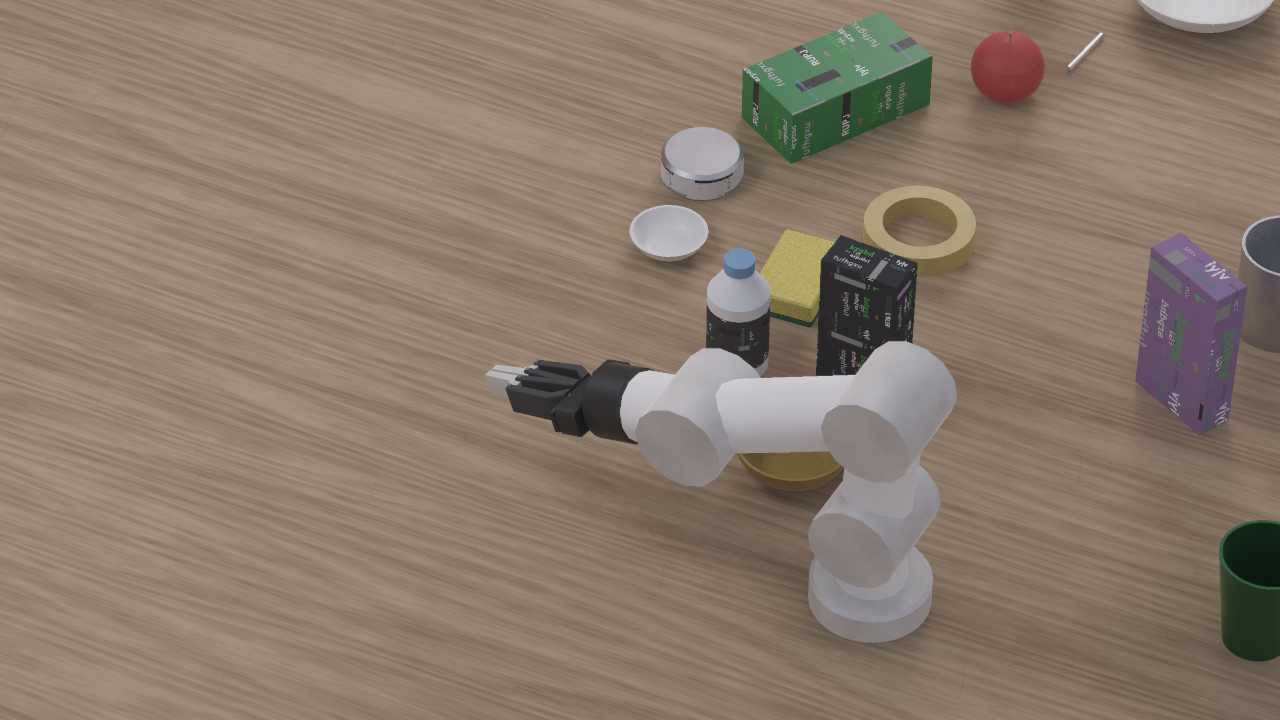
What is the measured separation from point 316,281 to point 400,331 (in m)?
0.115

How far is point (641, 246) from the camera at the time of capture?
12.981 ft

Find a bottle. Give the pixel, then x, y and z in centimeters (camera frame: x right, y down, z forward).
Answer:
(739,310), at (9.6, -4.8, 377.8)

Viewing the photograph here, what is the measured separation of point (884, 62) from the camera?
4103mm

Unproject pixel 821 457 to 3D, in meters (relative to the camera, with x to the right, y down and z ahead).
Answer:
(0.173, 0.093, 3.760)

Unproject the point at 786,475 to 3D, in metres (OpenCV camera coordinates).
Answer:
(0.139, 0.110, 3.742)

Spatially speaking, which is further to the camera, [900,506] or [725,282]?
[725,282]

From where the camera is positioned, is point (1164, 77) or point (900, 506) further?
point (1164, 77)

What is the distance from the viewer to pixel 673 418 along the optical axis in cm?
349.2

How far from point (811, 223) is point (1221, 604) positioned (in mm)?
680

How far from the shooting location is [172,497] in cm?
372.5

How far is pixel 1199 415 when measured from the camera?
3.773 meters

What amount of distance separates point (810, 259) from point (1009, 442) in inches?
11.77

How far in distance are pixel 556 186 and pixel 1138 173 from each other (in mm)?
603

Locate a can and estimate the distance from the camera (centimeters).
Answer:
(702, 164), 403.1 centimeters

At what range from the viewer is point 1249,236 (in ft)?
12.675

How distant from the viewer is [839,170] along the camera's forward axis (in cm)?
407.8

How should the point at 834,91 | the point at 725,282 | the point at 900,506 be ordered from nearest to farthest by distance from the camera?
the point at 900,506, the point at 725,282, the point at 834,91

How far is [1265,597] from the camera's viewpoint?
3.499 metres
